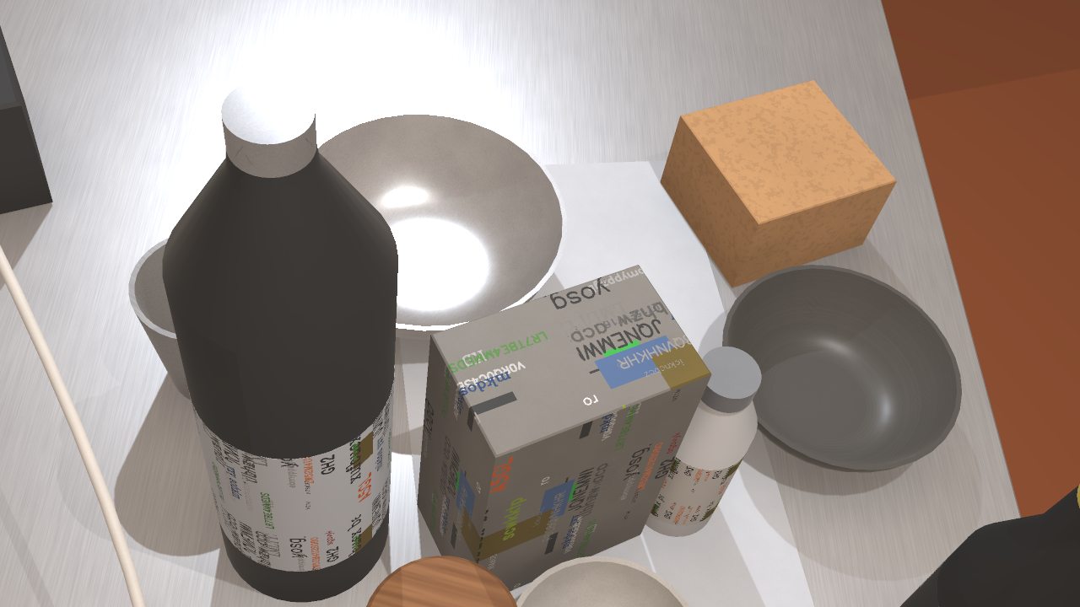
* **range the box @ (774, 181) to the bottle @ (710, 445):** 8.9 inches
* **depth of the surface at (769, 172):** 28.9 inches
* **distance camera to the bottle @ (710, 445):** 22.5 inches
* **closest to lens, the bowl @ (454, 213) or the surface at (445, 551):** the surface at (445, 551)
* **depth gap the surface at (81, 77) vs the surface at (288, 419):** 13.8 inches
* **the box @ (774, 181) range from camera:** 28.7 inches
